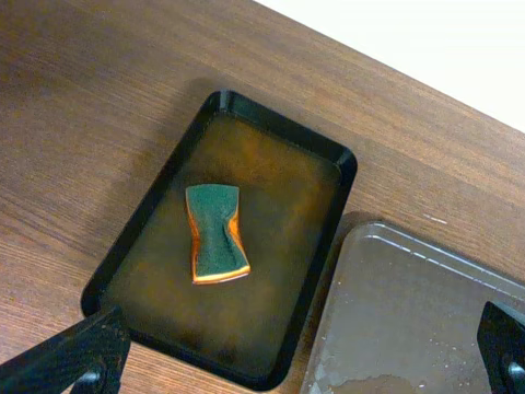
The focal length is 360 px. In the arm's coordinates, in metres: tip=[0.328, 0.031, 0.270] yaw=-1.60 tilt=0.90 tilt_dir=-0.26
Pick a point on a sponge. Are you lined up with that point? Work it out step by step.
Sponge: pixel (219, 257)
Going straight down, the gripper lands at: (223, 342)
Offset right in the image ≈ -0.013 m
Offset up in the image ≈ 0.077 m
Image right, in the arm's axes = (cos(yaw), sin(yaw)) = (cos(-1.60), sin(-1.60)) = (-0.029, -1.000)
Image up, in the arm's axes = (-sin(yaw), cos(yaw)) = (1.000, -0.029)
Move = offset right * image right + offset up * image up = -0.013 * (-0.029, -1.000) + 0.077 * (1.000, -0.029) = (0.077, 0.011) m
Goal = tip + move = (0.328, 0.031) + (0.077, 0.011) = (0.405, 0.042) m
Distance to move = sqrt(0.077^2 + 0.011^2) = 0.078 m
Lined up (within 0.02 m)? 0.078 >= 0.02, so no
